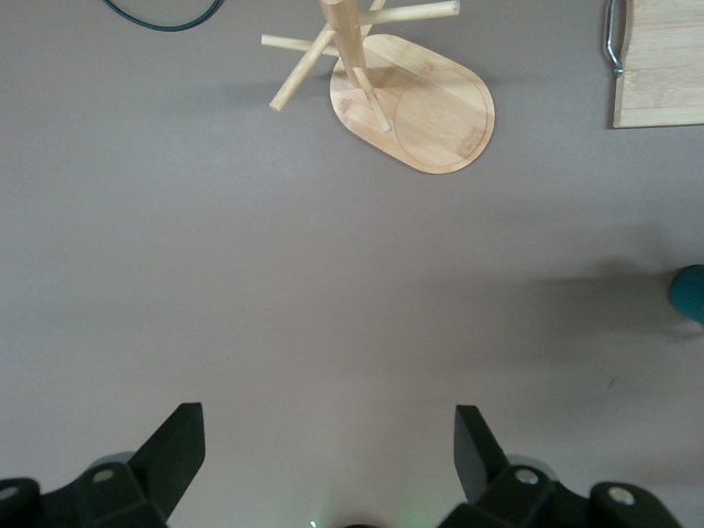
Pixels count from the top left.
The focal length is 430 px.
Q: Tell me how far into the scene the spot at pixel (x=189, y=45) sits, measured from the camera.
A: 55.3 centimetres
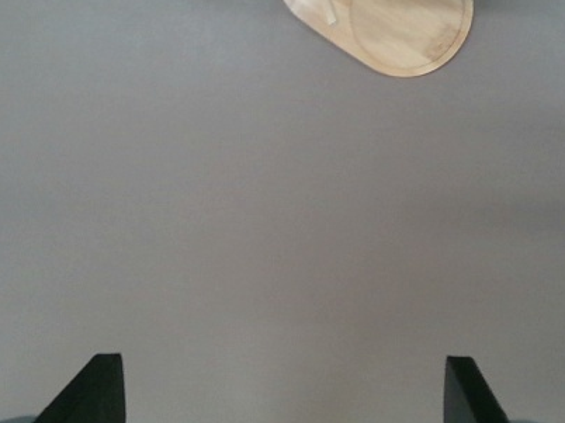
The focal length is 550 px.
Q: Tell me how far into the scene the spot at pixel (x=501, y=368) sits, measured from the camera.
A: 65.9 centimetres
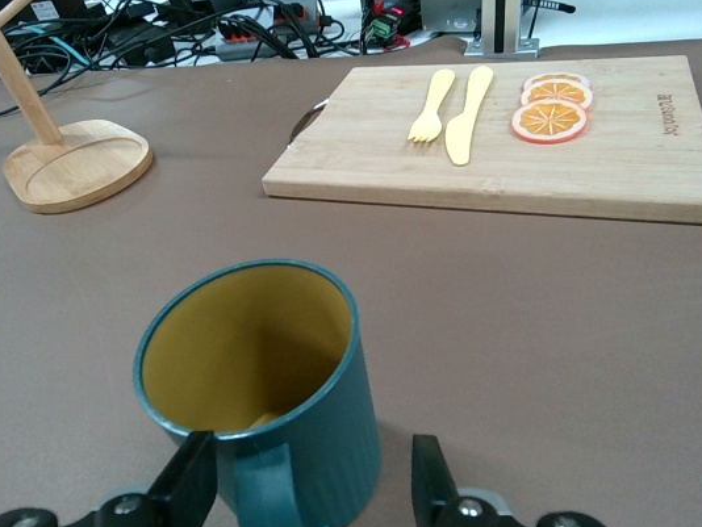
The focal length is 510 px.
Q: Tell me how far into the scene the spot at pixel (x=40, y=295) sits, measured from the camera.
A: 38.2 centimetres
